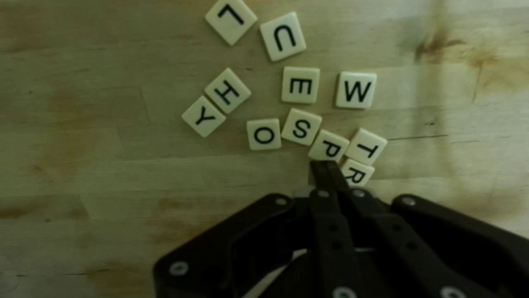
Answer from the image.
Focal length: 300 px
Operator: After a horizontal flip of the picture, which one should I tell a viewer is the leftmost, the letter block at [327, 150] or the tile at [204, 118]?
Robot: the letter block
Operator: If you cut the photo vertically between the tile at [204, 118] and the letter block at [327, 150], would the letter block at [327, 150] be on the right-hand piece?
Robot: yes
